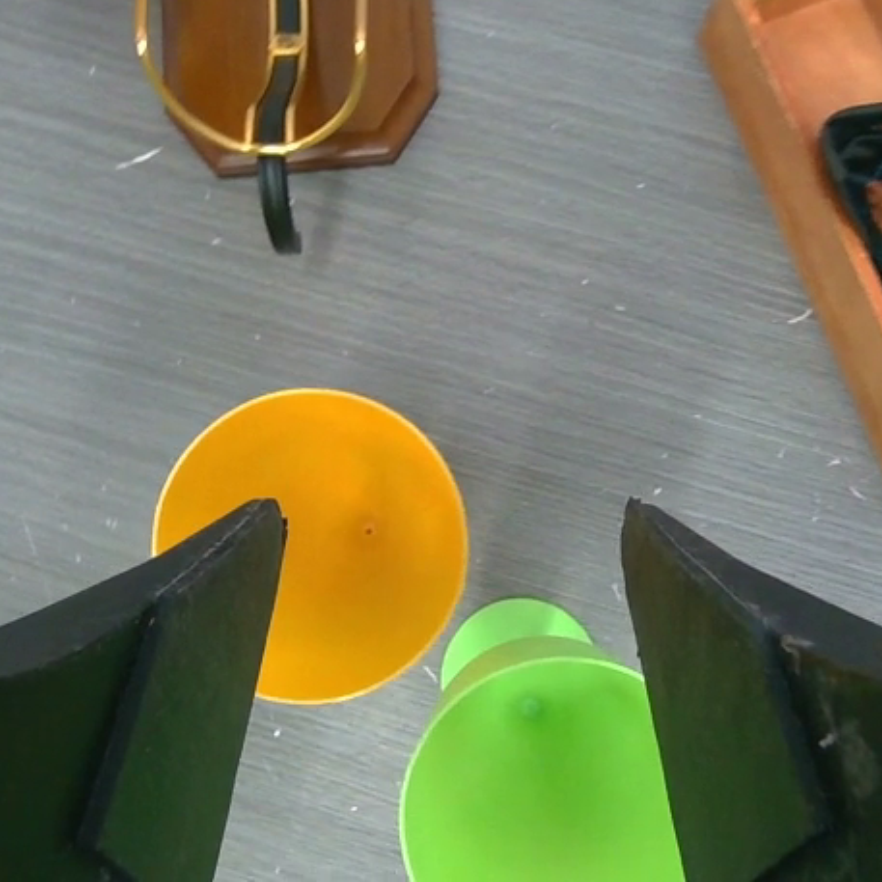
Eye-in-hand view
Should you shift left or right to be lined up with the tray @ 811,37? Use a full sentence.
Relative to my fingers, the tray @ 811,37 is on my right.
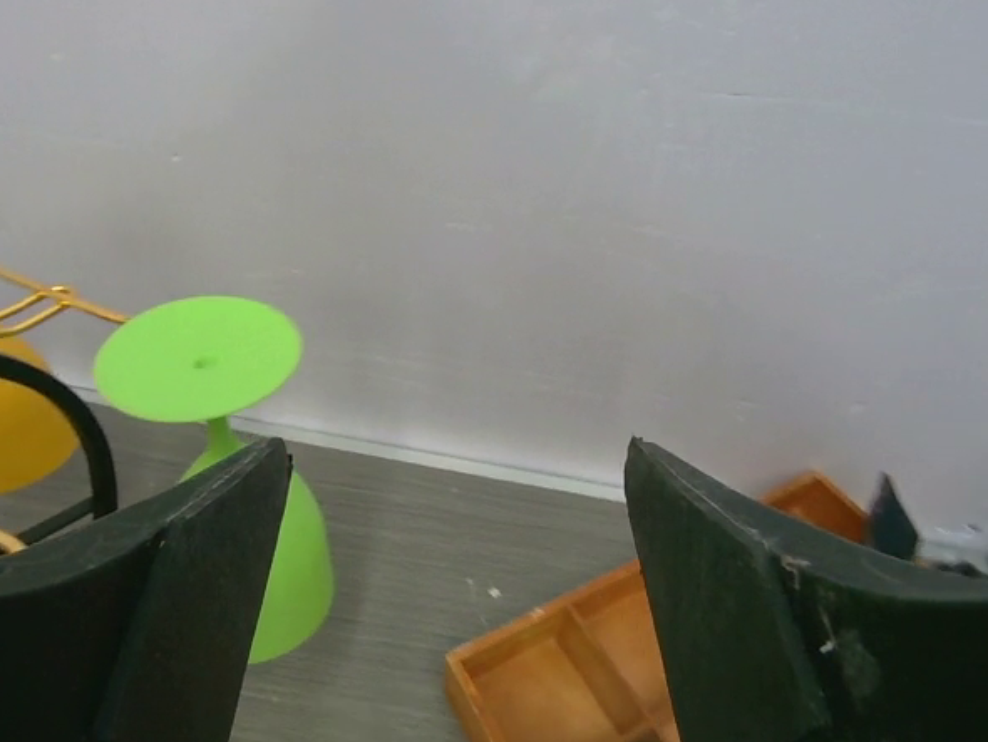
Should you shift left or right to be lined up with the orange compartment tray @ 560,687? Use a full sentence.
Relative to my fingers, the orange compartment tray @ 560,687 is on my right.
